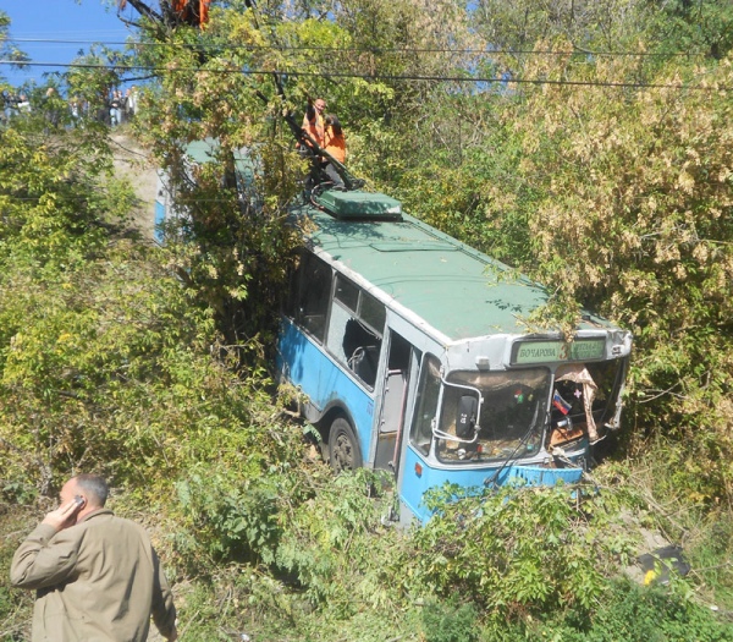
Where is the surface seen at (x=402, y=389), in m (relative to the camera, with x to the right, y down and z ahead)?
(0.33, 0.62, 6.78)

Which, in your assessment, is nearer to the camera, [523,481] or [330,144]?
[523,481]

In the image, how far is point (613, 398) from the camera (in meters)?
6.71

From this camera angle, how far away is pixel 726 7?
13.5 metres

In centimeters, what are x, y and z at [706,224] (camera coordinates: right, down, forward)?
(339, -96, 741)

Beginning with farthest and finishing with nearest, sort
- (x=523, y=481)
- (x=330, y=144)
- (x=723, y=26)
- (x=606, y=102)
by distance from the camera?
(x=723, y=26)
(x=330, y=144)
(x=606, y=102)
(x=523, y=481)

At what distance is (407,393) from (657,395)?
9.08 feet

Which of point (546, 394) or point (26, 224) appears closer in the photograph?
point (546, 394)

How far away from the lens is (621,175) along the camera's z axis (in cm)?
746

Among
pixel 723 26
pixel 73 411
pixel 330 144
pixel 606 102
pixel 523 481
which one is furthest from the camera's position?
pixel 723 26

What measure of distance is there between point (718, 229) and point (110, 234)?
8.44 metres

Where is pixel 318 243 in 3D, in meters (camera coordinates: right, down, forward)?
(-0.56, -0.89, 8.58)

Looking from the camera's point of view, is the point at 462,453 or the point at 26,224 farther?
the point at 26,224

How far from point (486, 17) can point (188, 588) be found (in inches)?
630

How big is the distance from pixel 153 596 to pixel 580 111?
23.1ft

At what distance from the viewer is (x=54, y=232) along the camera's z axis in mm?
9406

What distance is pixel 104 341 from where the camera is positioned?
7.09 m

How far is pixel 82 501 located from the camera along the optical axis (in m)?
3.64

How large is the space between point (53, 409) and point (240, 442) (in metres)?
1.67

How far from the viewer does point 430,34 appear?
15.2 meters

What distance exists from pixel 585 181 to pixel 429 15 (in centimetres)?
927

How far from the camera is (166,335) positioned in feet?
24.9

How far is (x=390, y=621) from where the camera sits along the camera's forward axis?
16.9 feet
